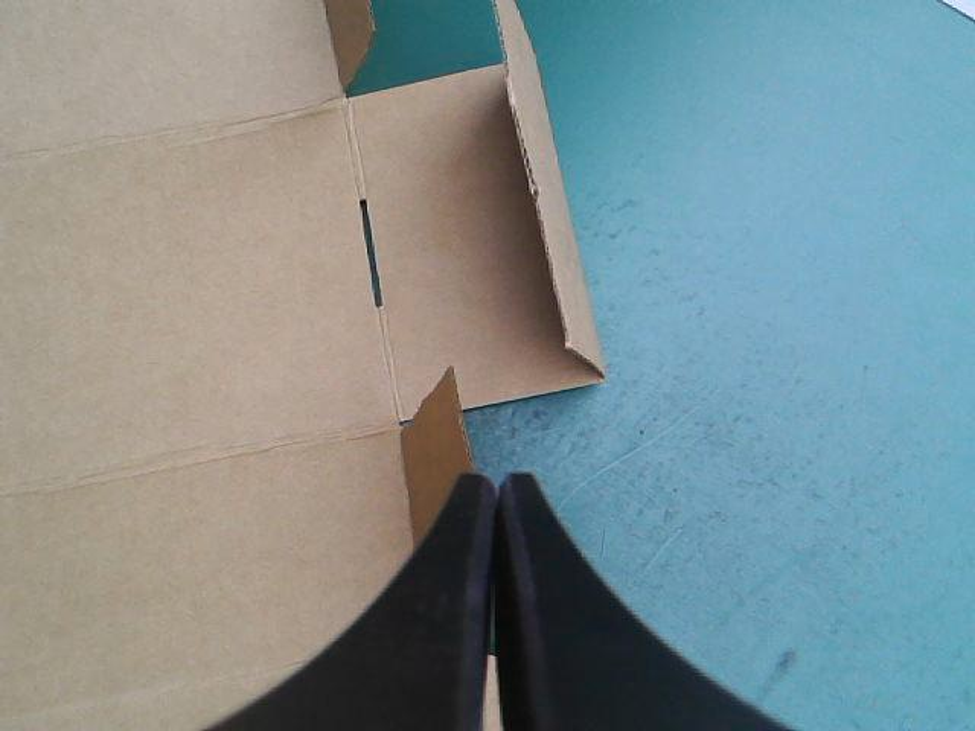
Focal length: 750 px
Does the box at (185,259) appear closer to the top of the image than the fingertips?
Yes.

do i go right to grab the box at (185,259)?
No

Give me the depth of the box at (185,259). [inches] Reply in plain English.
Seen from the camera, the box at (185,259) lies at a depth of 15 in.

